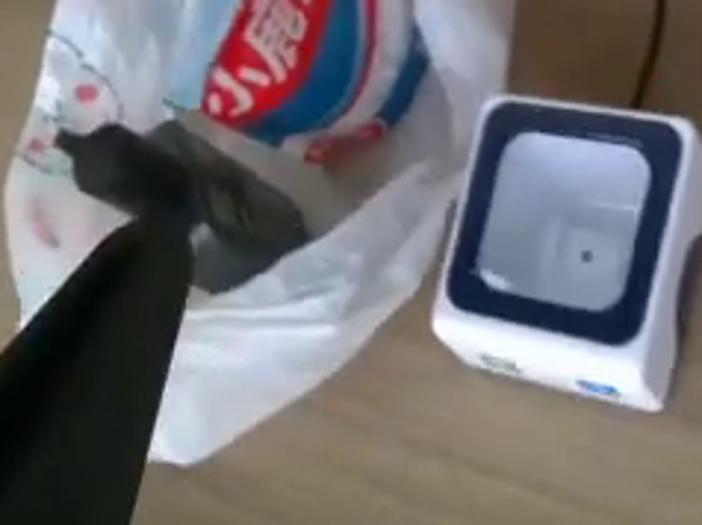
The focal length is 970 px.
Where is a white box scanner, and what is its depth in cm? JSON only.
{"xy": [594, 184], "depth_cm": 39.2}
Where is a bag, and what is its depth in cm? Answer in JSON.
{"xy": [272, 331], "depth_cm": 41.4}
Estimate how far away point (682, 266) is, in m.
0.399
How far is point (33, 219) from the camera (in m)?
0.474
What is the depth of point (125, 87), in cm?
50.2
